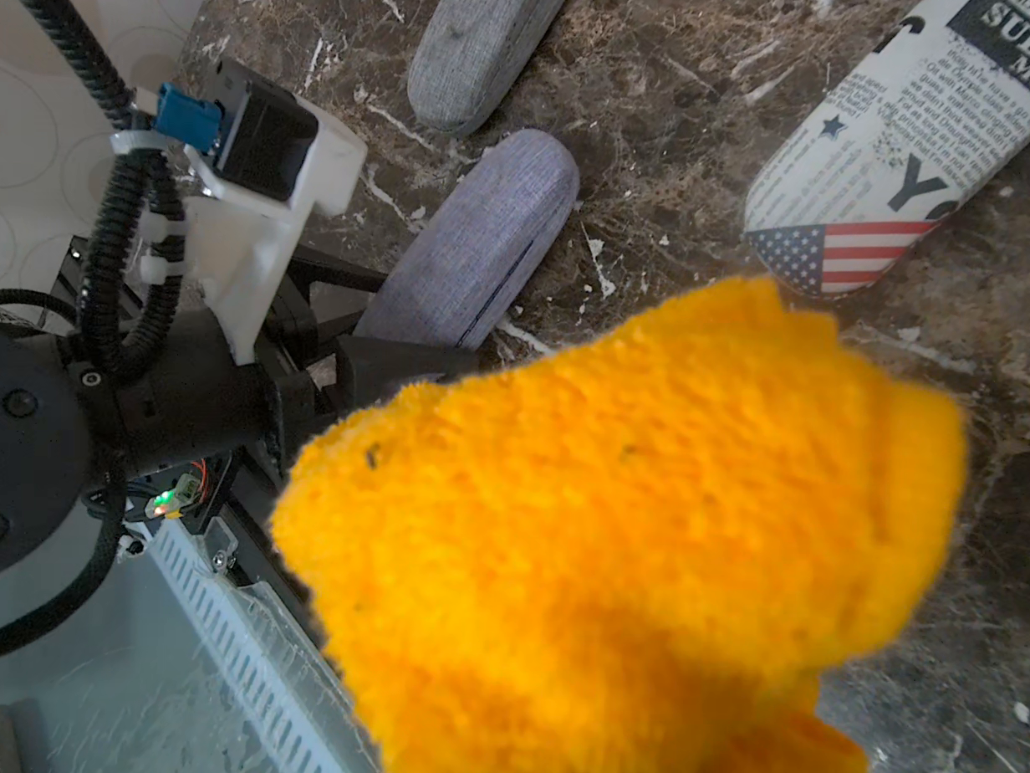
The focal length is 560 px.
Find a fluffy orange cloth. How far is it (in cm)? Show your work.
Location: (589, 545)
Opposite edges: (366, 726), (950, 530)
Apparent size = √((950 − 366)² + (726 − 530)²) = 616 px
Physical size ≈ 7.4 cm
Depth = focal length × physical size / apparent size = 560 × 7.4 / 616 = 6.7 cm
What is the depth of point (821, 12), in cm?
25.5
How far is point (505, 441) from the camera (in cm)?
6.9
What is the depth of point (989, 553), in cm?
19.6
